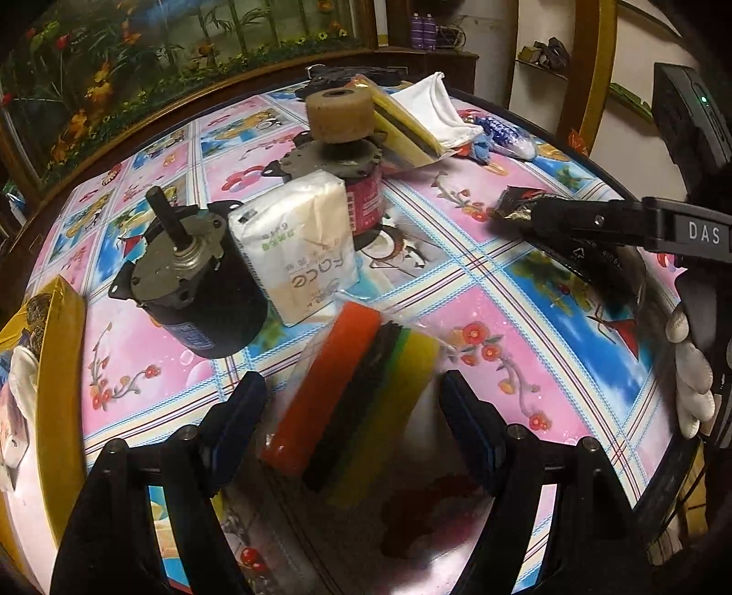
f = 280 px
> What is the depth value of the brown roller located at (339, 115) in millimetres? Answer in JSON.
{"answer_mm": 107}
> Pick the nearer of the red-labelled motor located at (362, 201) and the black motor located at (197, 292). Answer in JSON.
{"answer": "black motor"}
> How far into the scene is the wrapped sponge pack located at (362, 388), counting from the camera in millimetres? Answer in JSON.
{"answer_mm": 106}
